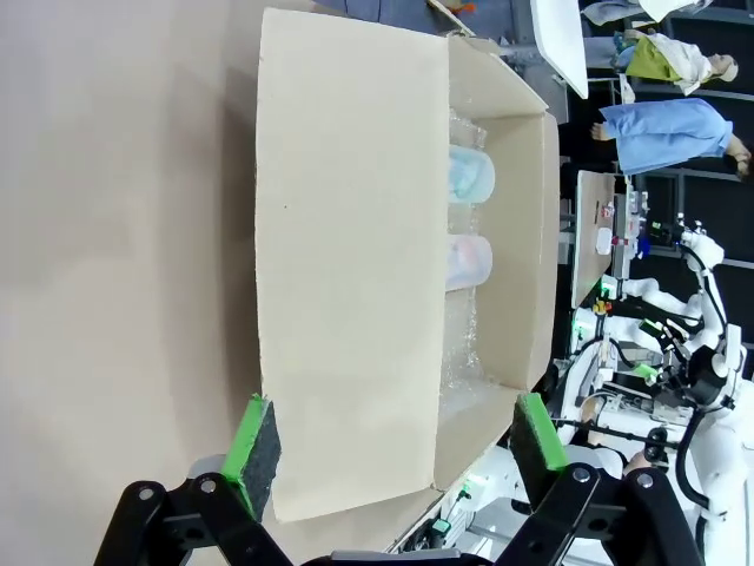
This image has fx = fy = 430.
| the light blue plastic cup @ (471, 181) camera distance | 45.9 centimetres |
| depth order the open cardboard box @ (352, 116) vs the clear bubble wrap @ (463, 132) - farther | the clear bubble wrap |
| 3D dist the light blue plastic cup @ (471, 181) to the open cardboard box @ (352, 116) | 25.0 centimetres |
